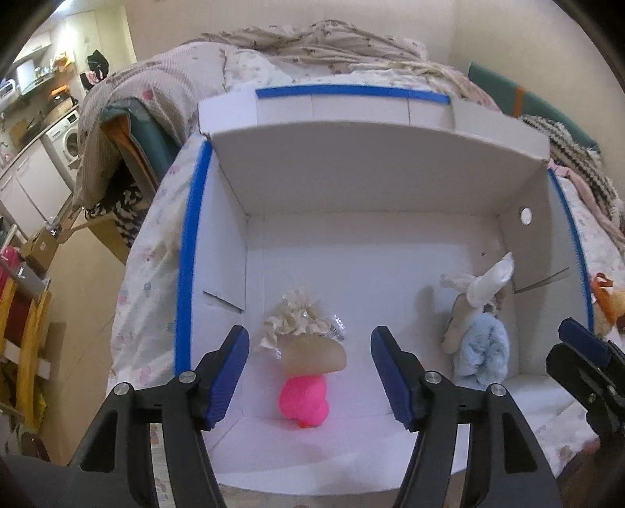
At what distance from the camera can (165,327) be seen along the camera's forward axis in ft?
0.777

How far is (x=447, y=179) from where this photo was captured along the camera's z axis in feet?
0.647

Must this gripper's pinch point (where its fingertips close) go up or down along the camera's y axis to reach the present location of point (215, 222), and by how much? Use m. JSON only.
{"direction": "up", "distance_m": 0.067}

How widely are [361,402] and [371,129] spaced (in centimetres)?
22.8

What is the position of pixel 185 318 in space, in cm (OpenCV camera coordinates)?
(-6.8, 2.9, 11.7)

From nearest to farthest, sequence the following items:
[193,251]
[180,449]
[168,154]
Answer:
1. [180,449]
2. [193,251]
3. [168,154]

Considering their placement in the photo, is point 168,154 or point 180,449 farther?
point 168,154

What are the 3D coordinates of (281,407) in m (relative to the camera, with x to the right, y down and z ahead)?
(-0.024, 0.118, 0.176)

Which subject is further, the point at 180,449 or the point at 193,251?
the point at 193,251

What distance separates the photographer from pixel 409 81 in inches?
24.94

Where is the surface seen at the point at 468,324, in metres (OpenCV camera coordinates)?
(0.138, 0.051, 0.172)

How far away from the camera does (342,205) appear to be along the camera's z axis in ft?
0.811

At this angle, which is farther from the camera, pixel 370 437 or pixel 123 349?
pixel 123 349

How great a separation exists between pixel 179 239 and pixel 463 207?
1.107ft

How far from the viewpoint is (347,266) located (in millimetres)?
239

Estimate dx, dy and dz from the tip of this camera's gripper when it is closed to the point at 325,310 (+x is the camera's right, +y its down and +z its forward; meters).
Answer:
(0.016, 0.008, 0.095)

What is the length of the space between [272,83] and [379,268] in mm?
790

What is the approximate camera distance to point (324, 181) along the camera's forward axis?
20.8cm

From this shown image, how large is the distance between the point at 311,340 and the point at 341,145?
0.152 metres

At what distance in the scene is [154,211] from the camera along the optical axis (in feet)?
1.013

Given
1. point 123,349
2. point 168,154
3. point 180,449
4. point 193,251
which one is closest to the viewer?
point 180,449

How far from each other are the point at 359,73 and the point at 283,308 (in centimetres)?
102.8

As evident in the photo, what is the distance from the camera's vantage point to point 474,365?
161 mm

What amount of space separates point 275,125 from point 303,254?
0.435 ft

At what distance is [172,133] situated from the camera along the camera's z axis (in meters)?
0.388

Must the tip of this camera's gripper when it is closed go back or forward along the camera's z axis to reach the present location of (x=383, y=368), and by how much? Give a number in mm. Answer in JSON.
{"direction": "back", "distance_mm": 36}

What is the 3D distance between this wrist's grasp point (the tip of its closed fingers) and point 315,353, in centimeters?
6.0
